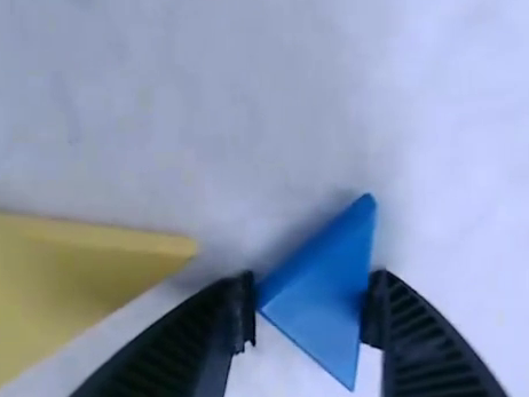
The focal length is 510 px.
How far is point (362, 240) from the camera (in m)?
0.110
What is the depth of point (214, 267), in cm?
11.4
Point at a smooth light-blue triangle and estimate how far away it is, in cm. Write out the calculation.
Position in the image: (330, 267)
Edge pixels: (262, 280), (364, 293)
Size in pixels = sqrt((364 - 262)**2 + (293 - 280)**2) = 103 px
Physical size ~ 2.3 cm
Distance from the camera = focal length * physical size / size in pixels = 510 * 2.3 / 103 = 11.4 cm
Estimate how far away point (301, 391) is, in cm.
12.9
